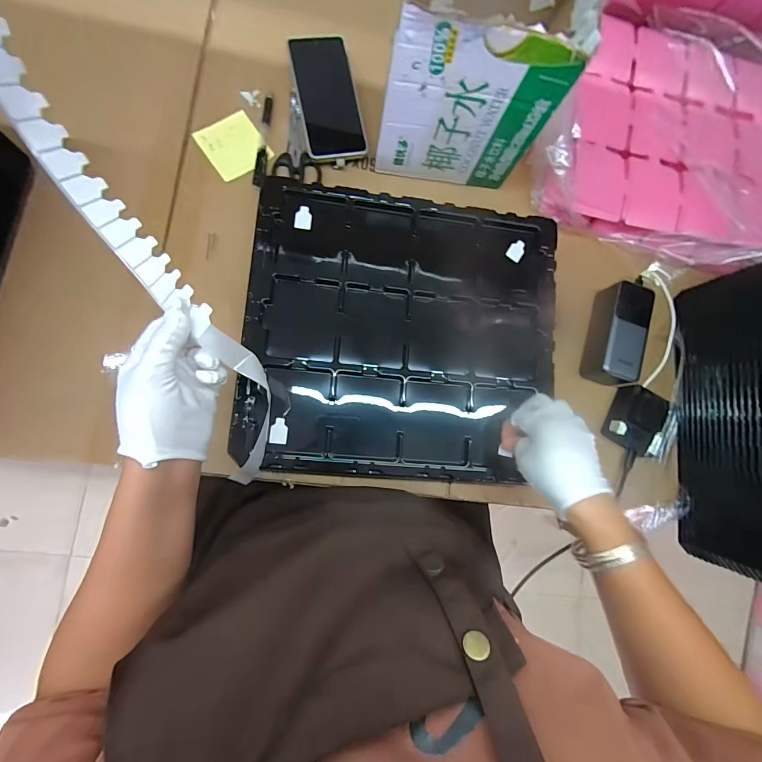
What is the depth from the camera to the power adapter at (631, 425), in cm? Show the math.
Opposite edges: (648, 389), (623, 448)
Real size parallel to the image plane ≈ 8.6 cm
Apparent size = √((648 - 623)² + (448 - 389)²) = 64 px
Focal length ≈ 370 px
Distance = focal length · real size / apparent size = 370 · 8.6 / 64 = 49.7 cm
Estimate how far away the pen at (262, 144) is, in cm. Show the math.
Opposite edges: (270, 95), (258, 188)
Real size parallel to the image plane ≈ 12.3 cm
Apparent size = √((270 - 258)² + (188 - 95)²) = 94 px
Distance = focal length · real size / apparent size = 370 · 12.3 / 94 = 48.4 cm
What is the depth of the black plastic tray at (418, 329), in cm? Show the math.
Opposite edges: (241, 329), (553, 329)
Real size parallel to the image plane ≈ 37.4 cm
Apparent size = 553 - 241 = 312 px
Distance = focal length · real size / apparent size = 370 · 37.4 / 312 = 44.4 cm
